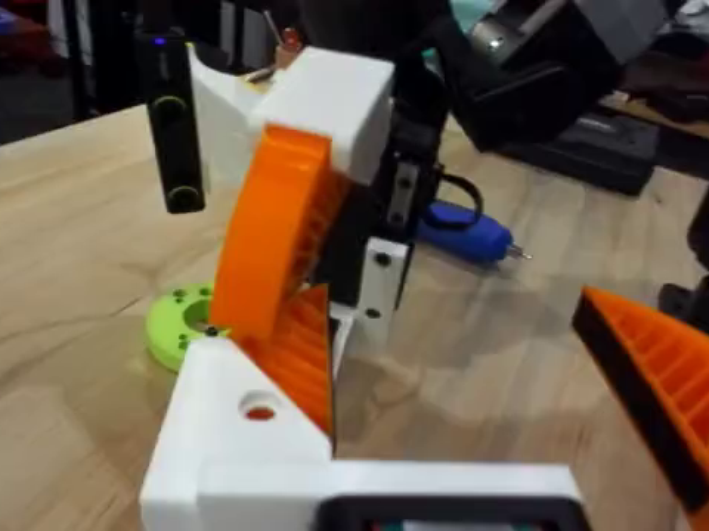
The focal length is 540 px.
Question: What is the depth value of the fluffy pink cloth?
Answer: Not found.

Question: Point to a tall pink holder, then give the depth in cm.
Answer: No tall pink holder in view.

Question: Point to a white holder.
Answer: (229, 441)

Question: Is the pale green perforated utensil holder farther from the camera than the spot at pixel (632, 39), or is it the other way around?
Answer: No pale green perforated utensil holder in view.

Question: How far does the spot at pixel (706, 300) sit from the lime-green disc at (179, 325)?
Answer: 40.2 centimetres.

